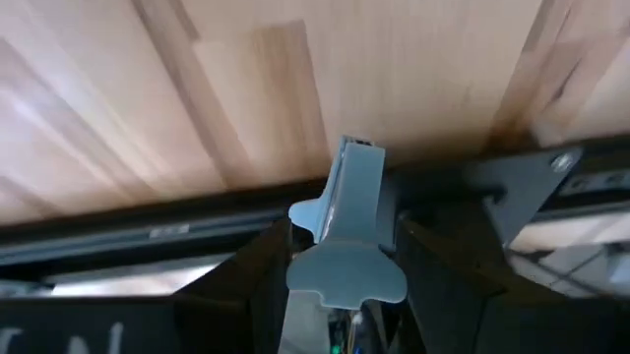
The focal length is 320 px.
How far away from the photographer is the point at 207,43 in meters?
0.129

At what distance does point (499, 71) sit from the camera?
149 millimetres

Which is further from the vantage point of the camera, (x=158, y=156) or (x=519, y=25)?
(x=158, y=156)

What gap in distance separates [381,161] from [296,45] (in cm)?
6.6

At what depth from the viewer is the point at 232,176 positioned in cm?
19.9

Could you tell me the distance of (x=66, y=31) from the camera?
12.1 centimetres

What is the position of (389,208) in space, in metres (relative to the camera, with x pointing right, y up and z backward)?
(0.043, -0.017, -0.192)

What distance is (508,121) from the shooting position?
6.94 inches

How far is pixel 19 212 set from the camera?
0.214 metres

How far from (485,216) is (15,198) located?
0.285 m

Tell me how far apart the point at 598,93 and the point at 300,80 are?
156 millimetres

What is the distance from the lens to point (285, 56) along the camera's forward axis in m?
0.136

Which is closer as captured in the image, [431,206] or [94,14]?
[94,14]

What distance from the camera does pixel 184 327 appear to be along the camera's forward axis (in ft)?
0.119

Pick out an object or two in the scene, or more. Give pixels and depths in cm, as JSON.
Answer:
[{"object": "black frame rail", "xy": [149, 236], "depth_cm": 22.1}]

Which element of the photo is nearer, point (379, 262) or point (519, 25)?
point (379, 262)

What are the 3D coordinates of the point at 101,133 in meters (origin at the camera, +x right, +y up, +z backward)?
(-0.112, 0.024, -0.163)
